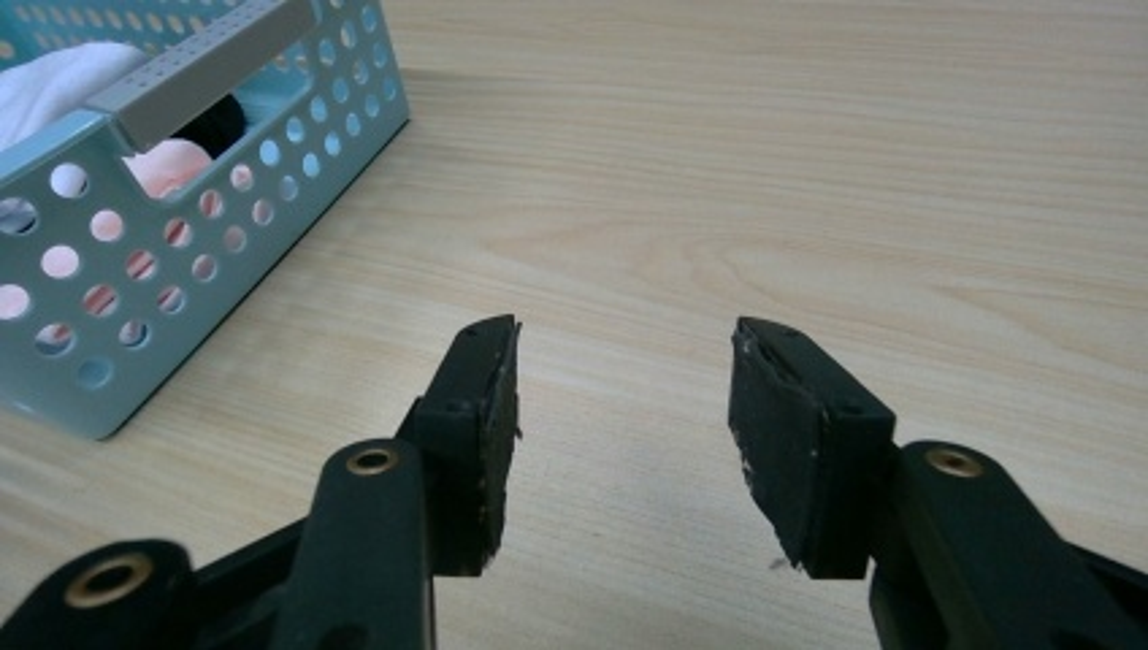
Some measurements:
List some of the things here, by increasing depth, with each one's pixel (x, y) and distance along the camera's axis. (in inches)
- blue plastic basket: [106, 288], 6.6 in
- white cloth: [36, 93], 9.3 in
- black cloth: [217, 128], 10.6 in

